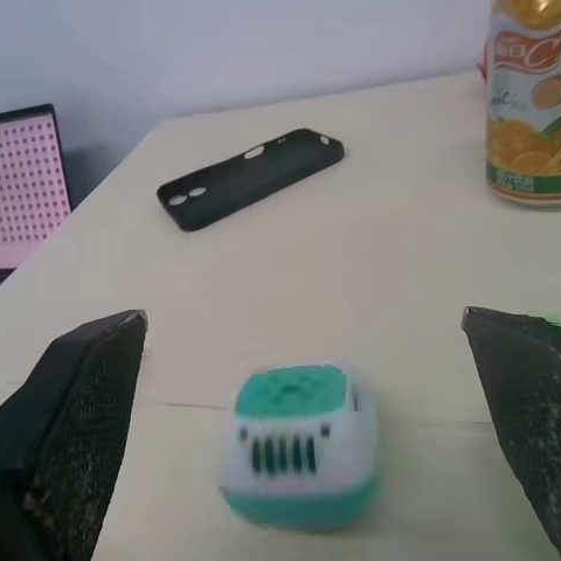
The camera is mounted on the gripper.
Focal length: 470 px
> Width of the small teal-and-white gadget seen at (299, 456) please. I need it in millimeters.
49 mm.
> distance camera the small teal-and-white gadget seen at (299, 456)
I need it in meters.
0.141 m.
